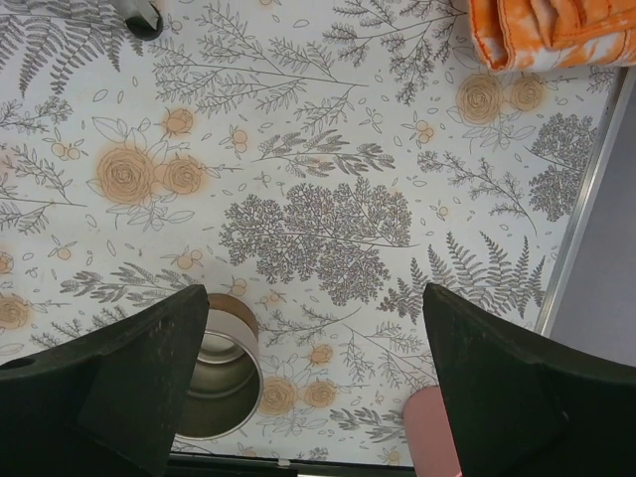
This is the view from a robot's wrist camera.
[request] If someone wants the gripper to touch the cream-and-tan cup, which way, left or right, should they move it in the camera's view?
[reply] Left.
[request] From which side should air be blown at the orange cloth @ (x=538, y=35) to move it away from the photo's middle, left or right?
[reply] Left.
